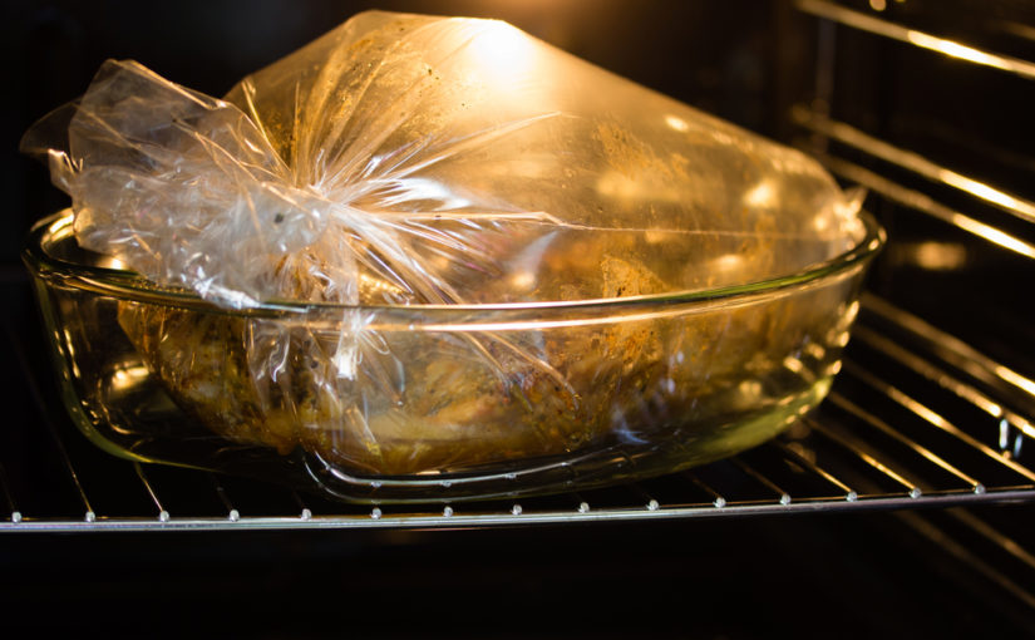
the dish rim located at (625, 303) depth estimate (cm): 63
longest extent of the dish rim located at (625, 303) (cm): 33
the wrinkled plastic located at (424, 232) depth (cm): 64
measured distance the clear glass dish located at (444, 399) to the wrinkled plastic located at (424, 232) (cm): 7
